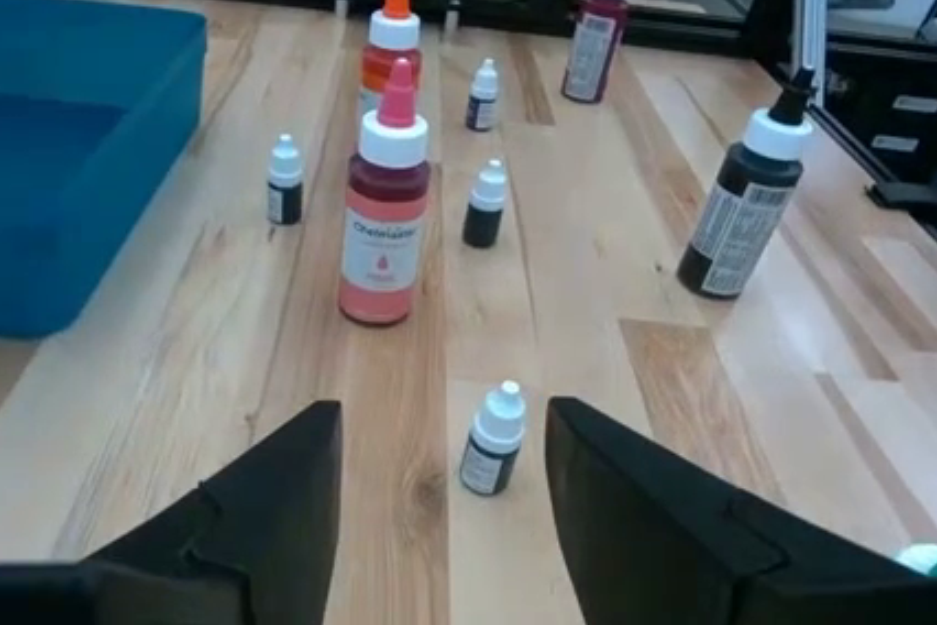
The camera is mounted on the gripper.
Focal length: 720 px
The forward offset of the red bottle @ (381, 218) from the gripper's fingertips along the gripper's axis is 20 centimetres.
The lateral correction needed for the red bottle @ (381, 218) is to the left.
